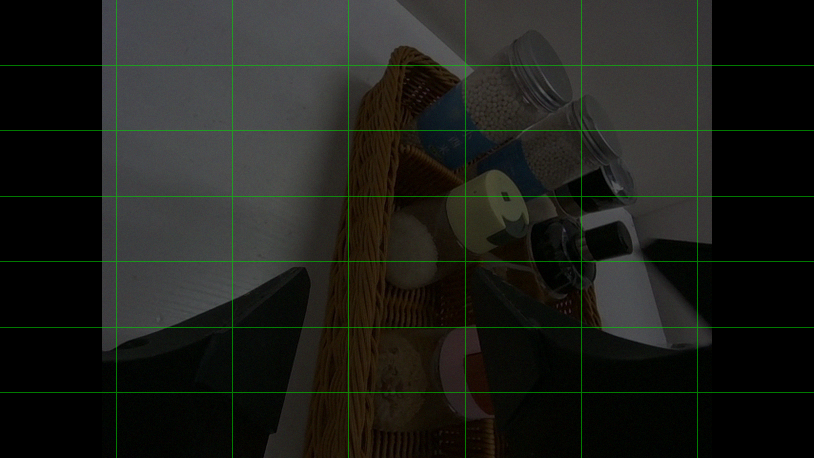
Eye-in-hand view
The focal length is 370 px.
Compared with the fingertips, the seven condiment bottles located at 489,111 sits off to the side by 7.0 cm to the right.
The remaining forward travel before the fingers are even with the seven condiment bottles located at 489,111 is 15.9 cm.
